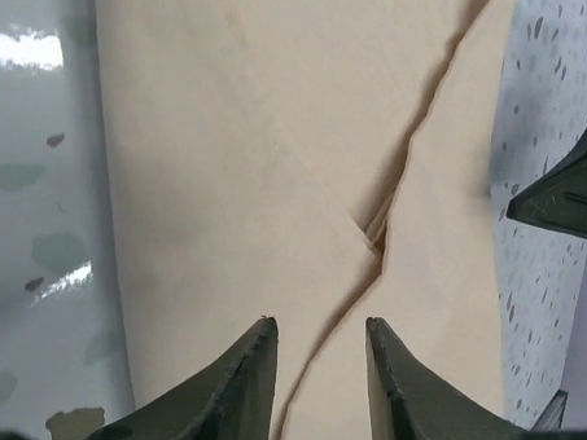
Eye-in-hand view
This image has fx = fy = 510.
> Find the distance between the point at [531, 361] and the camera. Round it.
approximately 0.61 metres
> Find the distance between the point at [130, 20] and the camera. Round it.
approximately 0.16 metres
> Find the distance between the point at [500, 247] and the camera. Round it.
approximately 0.43 metres
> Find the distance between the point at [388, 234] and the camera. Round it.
approximately 0.27 metres
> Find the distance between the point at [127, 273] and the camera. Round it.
approximately 0.17 metres
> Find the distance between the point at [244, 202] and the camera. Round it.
approximately 0.20 metres
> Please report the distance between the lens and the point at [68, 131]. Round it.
approximately 0.15 metres
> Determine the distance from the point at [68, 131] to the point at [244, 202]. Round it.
approximately 0.07 metres
